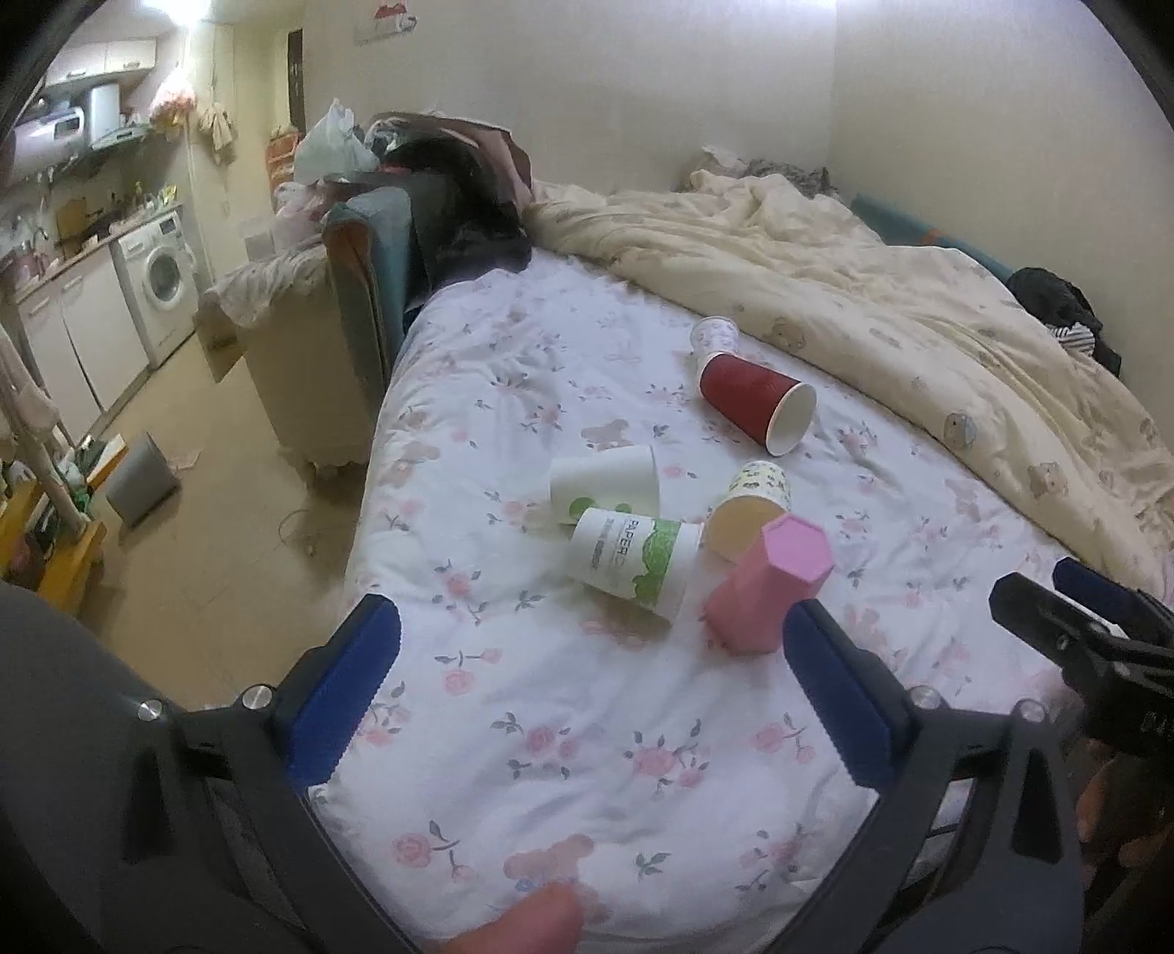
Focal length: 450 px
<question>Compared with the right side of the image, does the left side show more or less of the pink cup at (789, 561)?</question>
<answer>less</answer>
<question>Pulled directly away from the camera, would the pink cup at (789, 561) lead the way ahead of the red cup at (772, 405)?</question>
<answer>no</answer>
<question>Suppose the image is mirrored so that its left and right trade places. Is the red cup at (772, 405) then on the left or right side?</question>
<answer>left</answer>
